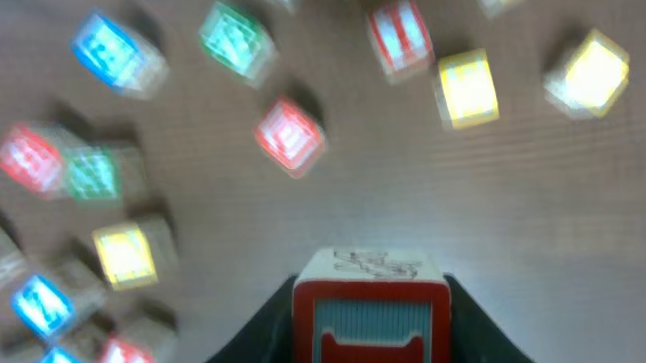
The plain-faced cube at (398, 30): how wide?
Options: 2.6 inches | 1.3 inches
1.3 inches
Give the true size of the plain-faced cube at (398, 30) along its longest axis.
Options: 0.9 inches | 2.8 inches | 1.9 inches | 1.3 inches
1.9 inches
